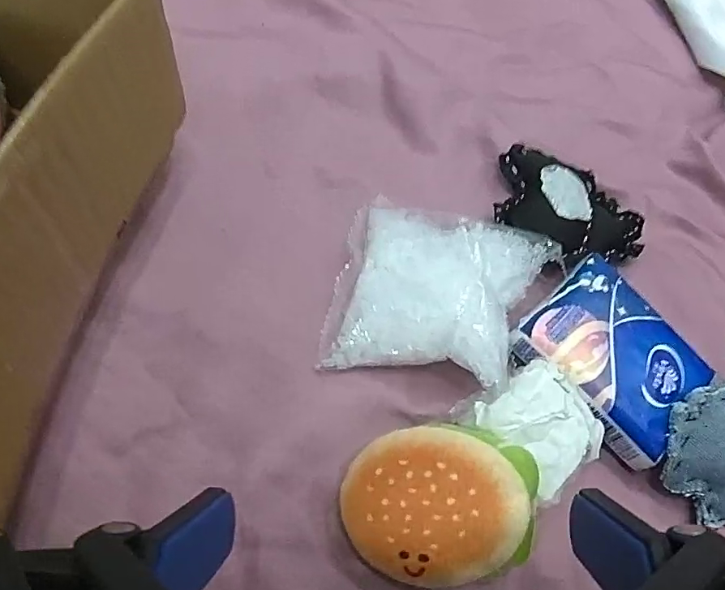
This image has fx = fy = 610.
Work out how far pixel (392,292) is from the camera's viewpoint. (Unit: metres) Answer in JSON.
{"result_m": 0.212}

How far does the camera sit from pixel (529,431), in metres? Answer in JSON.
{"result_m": 0.178}

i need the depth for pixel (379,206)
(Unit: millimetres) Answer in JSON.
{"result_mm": 245}

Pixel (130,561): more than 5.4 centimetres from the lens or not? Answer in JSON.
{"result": true}

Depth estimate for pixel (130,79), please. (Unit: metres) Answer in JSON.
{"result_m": 0.180}

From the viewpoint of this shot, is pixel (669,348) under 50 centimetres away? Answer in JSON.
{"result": true}

